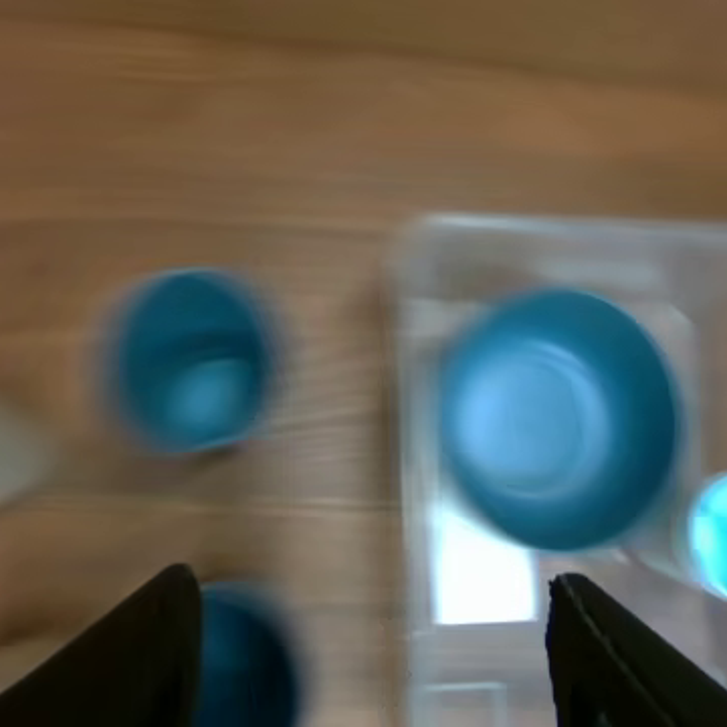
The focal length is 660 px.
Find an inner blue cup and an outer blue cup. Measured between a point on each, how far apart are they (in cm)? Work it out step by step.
Inner blue cup: pixel (560, 400), depth ≈ 48.4 cm
Outer blue cup: pixel (190, 350), depth ≈ 41.2 cm
Offset across the image ≈ 25.4 cm
Depth offset = 48.4 - 41.2 = 7.2 cm
Total distance = √(offset across the image² + depth offset²) = √(25.4² + 7.2²) = 26.4 cm
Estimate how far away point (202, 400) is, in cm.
44.3
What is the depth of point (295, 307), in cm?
50.6
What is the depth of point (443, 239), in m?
0.41
